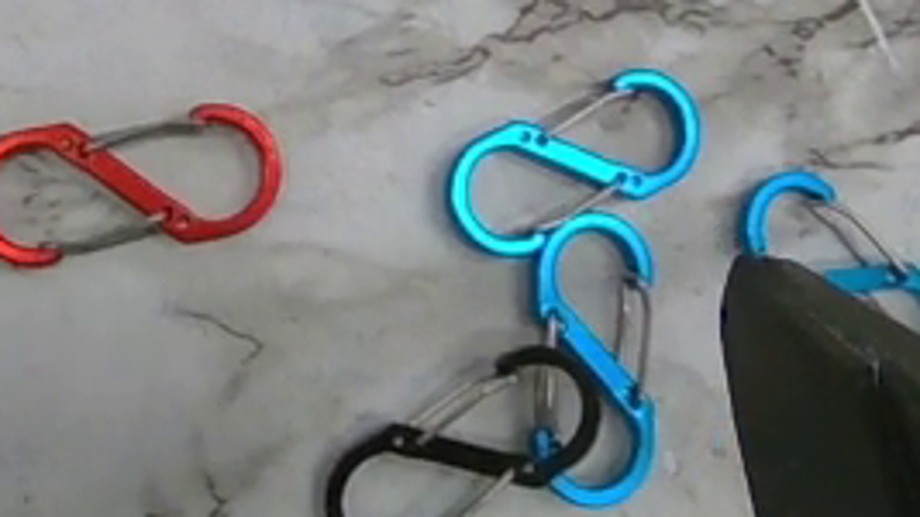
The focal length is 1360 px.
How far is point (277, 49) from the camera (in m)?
0.23
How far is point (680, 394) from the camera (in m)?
0.25
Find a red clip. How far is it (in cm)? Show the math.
Pixel: (63, 139)
Endpoints: (115, 131), (132, 240)
Apparent size = √((132 − 115)² + (240 − 131)²) = 110 px
Actual size ≈ 1.9 cm
Distance = focal length × actual size ÷ apparent size = 1360 × 1.9 ÷ 110 = 23.5 cm
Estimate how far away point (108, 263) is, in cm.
22.2
